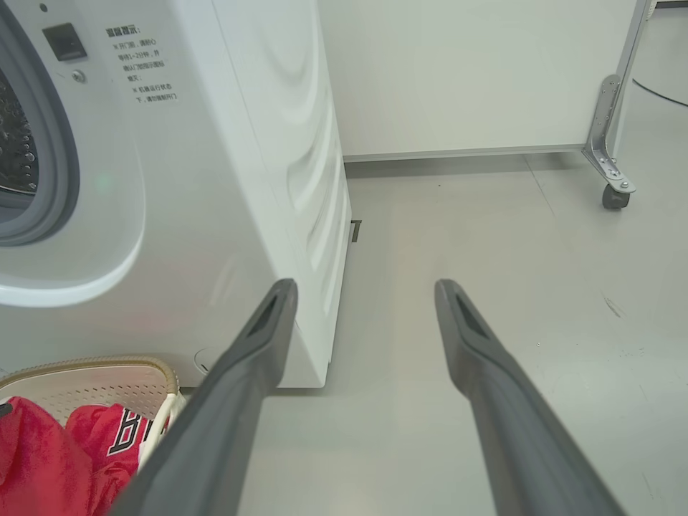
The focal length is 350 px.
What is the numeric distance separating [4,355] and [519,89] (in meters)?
0.976

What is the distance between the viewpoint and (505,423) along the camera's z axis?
6.2 centimetres

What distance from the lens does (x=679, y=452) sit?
36.2 centimetres

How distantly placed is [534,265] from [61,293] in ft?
2.237

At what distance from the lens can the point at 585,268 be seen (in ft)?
1.945

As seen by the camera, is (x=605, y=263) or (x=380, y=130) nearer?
(x=605, y=263)

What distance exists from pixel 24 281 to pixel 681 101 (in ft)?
5.343

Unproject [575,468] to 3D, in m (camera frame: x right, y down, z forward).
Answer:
(0.037, 0.033, 0.052)

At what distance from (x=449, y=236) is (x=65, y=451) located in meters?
0.661

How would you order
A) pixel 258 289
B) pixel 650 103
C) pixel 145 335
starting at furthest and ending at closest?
1. pixel 650 103
2. pixel 145 335
3. pixel 258 289

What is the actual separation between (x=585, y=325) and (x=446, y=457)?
11.70 inches

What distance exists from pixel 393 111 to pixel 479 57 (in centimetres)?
18.9

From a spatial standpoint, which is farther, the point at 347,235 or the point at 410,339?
the point at 347,235

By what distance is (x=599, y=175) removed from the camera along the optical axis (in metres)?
0.796

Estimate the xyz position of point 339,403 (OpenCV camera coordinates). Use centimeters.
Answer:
(-1.0, 20.0, 47.3)

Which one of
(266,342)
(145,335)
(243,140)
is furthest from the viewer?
(145,335)

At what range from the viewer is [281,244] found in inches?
13.26

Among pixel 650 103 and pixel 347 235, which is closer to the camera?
pixel 347 235

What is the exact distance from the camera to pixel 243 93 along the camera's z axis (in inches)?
10.91

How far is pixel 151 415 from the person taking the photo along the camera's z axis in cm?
43.7

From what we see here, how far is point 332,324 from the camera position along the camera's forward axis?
532 millimetres

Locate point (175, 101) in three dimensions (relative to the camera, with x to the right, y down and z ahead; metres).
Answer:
(-0.107, -0.098, 0.228)

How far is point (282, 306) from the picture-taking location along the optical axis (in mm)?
93
